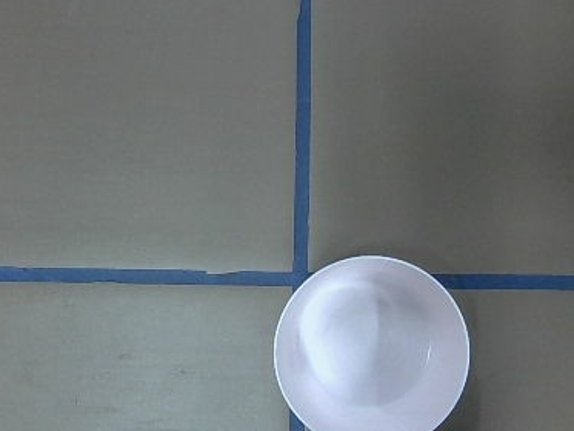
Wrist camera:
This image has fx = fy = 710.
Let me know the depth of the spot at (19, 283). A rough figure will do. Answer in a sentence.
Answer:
Along the camera's viewing axis, the spot at (19, 283) is 49 cm out.
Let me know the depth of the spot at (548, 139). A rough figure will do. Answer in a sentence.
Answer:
Along the camera's viewing axis, the spot at (548, 139) is 47 cm out.
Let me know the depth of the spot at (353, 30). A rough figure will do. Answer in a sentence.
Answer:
Along the camera's viewing axis, the spot at (353, 30) is 48 cm out.
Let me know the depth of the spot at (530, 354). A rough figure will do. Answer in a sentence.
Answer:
Along the camera's viewing axis, the spot at (530, 354) is 47 cm out.
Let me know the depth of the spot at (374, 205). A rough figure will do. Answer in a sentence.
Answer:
Along the camera's viewing axis, the spot at (374, 205) is 48 cm out.
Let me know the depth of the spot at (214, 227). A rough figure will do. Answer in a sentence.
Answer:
Along the camera's viewing axis, the spot at (214, 227) is 48 cm out.
